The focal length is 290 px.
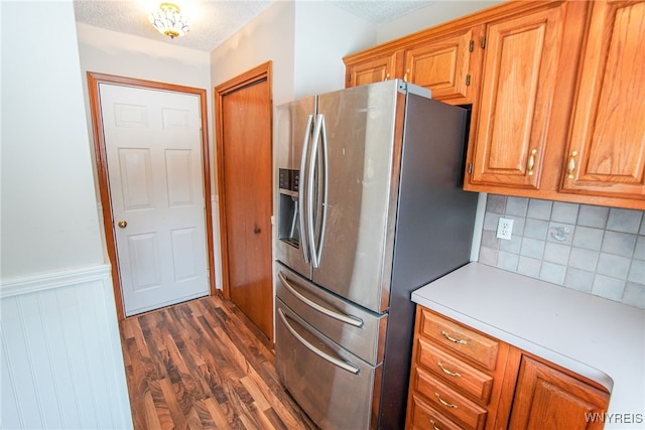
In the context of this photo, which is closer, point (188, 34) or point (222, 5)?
point (222, 5)

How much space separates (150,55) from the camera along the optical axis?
243cm

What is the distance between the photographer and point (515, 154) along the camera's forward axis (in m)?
1.26

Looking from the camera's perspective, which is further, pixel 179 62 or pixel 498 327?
pixel 179 62

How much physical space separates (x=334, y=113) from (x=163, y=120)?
77.2 inches

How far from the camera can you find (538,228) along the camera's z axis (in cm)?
149

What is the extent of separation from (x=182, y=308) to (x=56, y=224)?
1986 mm

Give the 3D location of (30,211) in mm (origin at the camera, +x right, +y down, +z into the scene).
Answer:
(-1025, -11, 1030)

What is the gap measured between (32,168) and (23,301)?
0.48 m

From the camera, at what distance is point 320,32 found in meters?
1.80

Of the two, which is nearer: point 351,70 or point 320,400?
point 320,400

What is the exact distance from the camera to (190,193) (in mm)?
2795

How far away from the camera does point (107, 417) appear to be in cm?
129

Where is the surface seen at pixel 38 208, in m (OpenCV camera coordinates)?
(-1.01, -0.02, 1.04)

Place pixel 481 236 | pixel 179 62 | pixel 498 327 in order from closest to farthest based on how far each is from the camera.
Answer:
pixel 498 327 → pixel 481 236 → pixel 179 62

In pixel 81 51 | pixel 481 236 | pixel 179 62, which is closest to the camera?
pixel 481 236

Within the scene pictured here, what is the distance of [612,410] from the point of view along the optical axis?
79cm

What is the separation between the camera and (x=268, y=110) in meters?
2.02

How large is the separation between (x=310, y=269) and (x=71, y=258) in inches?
39.0

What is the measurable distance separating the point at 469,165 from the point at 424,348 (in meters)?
0.89

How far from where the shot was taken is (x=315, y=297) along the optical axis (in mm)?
1504

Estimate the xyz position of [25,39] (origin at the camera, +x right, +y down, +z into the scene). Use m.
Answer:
(-0.97, -0.57, 0.96)

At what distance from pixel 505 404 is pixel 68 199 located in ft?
5.92
